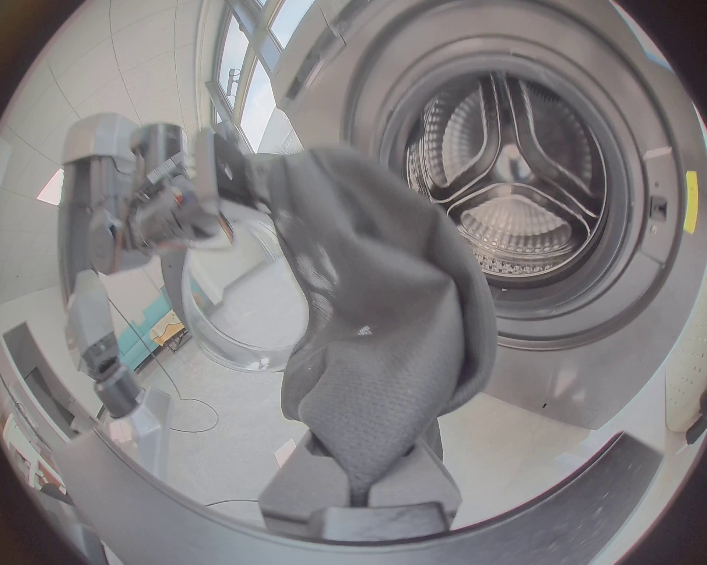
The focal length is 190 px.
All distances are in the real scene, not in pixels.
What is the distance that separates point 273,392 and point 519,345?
2.851 ft

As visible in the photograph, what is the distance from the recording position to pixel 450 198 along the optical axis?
1.605 ft

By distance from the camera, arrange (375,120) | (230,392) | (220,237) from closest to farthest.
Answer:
(220,237)
(375,120)
(230,392)

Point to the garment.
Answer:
[383,295]

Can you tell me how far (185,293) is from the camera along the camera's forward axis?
0.272 m

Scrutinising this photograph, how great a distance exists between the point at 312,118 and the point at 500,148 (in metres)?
0.392

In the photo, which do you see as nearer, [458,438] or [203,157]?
[203,157]

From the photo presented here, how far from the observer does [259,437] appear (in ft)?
1.762

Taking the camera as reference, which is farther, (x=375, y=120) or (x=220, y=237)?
(x=375, y=120)

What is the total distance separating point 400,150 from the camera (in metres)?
0.244

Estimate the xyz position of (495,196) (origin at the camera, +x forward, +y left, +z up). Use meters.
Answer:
(0.386, -0.355, 0.216)

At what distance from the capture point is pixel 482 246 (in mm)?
484

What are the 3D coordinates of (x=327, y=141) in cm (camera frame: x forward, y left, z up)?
(28.2, 4.5, 24.1)

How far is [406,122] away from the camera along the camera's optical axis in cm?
19.5

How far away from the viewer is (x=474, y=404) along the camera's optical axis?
0.384 metres

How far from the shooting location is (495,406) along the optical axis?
0.350 metres

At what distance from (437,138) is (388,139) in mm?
328

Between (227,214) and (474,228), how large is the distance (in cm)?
58.4
